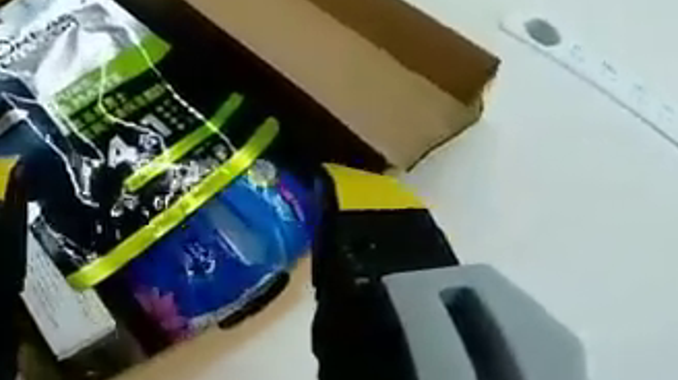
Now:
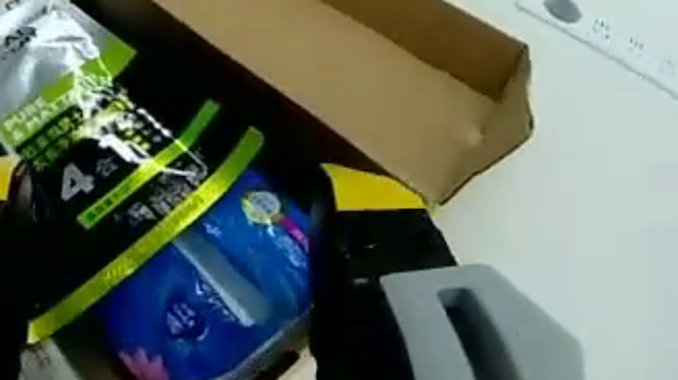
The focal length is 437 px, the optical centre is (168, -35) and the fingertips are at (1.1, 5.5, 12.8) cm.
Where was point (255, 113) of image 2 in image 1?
[268, 101]
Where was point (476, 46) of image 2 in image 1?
[454, 57]
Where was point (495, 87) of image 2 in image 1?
[465, 92]
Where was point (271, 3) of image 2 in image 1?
[276, 6]
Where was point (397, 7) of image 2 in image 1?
[386, 18]
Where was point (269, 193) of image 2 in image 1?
[268, 162]
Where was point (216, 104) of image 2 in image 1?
[240, 95]
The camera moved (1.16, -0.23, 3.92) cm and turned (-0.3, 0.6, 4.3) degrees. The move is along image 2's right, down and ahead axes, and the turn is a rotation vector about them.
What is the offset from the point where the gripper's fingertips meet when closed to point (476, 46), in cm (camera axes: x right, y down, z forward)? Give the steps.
In image 1: (454, 57)
Lens distortion: too large to triangulate
Estimated depth ≈ 21.4 cm
Right of the camera ≈ 18.6 cm
Down from the camera ≈ 4.9 cm
Offset = (right, down, depth) - fingertips = (18.6, 4.9, 21.4) - (1.1, 5.5, 12.8) = (17.5, -0.6, 8.6) cm
Between the fingers? no
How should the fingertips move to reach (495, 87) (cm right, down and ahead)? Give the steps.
In image 1: (465, 92)
Lens distortion: too large to triangulate
Estimated depth ≈ 20.0 cm
Right of the camera ≈ 19.4 cm
Down from the camera ≈ 7.3 cm
Offset = (right, down, depth) - fingertips = (19.4, 7.3, 20.0) - (1.1, 5.5, 12.8) = (18.3, 1.8, 7.2) cm
Between the fingers? no
